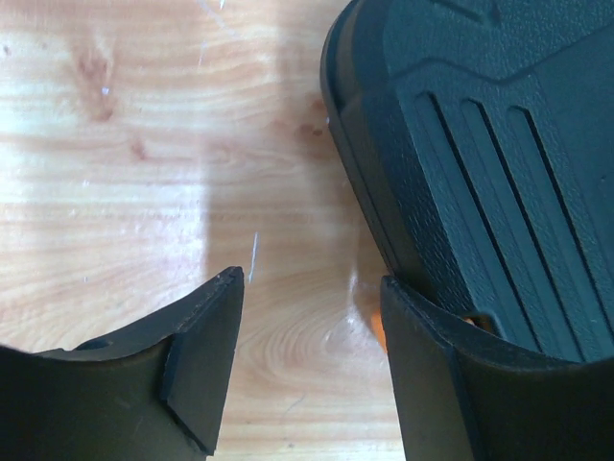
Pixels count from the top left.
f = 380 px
how far is the case @ x=480, y=144 away from the gripper tips
Use centimetres.
=> 7.8cm
